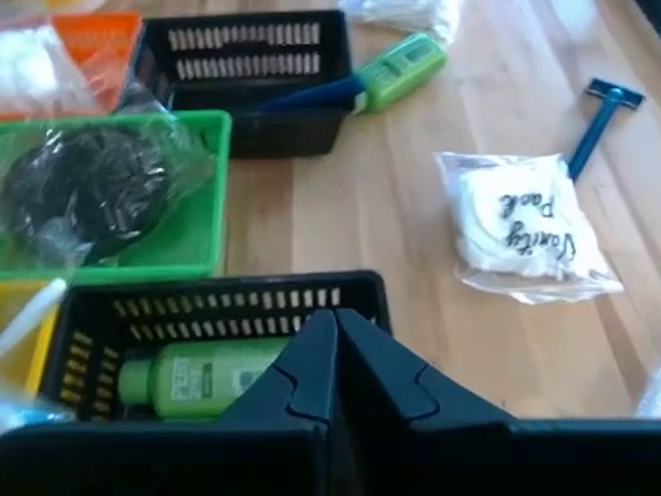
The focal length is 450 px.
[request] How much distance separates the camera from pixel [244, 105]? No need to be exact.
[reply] 14 in
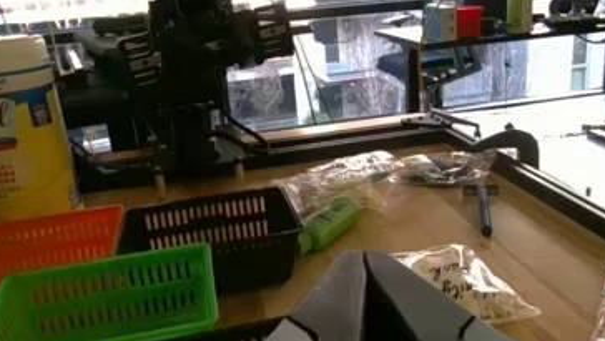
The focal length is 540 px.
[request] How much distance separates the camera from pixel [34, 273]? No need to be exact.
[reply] 16 in
